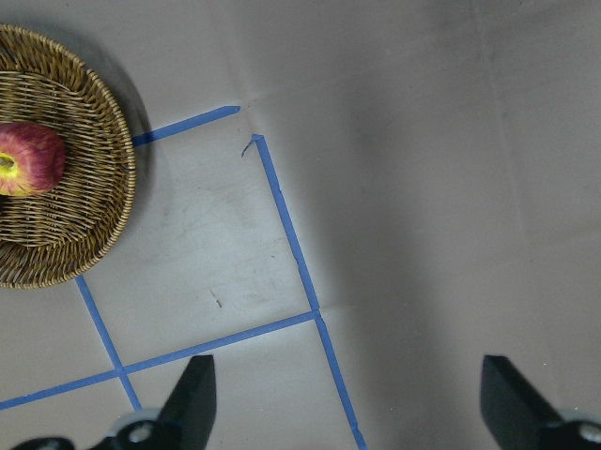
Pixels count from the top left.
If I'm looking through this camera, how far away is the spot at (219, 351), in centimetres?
Around 48.7 cm.
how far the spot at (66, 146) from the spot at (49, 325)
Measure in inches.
Straight line: 7.9 in.
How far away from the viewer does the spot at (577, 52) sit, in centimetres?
42.9 cm from the camera.
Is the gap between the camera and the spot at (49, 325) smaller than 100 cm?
Yep.
